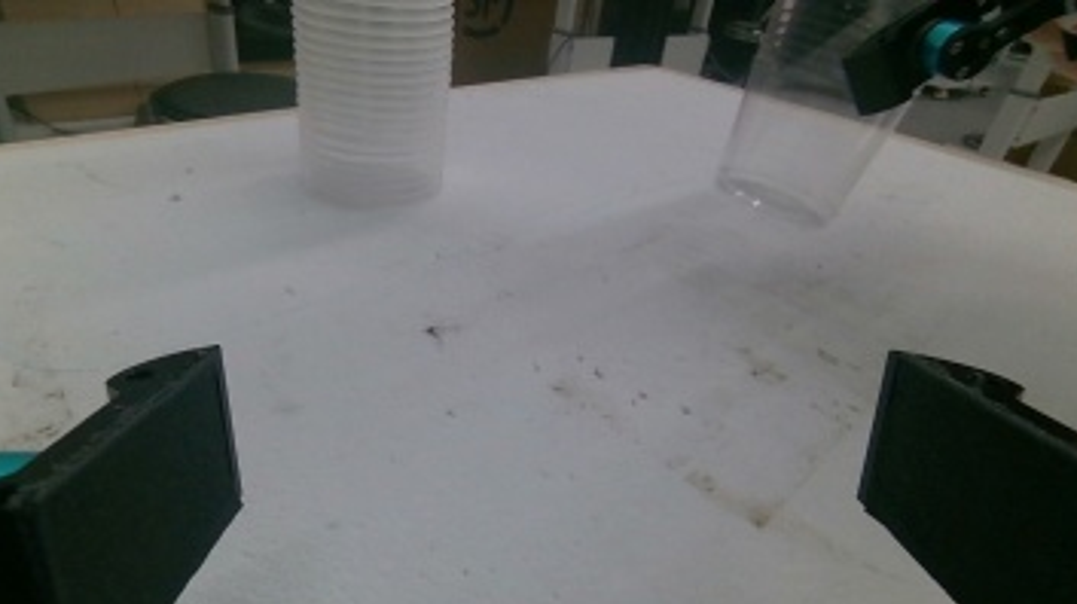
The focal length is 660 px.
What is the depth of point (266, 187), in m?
0.322
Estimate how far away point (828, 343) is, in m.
0.257
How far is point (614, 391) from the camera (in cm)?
21.6
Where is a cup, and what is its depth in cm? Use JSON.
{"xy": [803, 144], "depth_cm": 26.2}
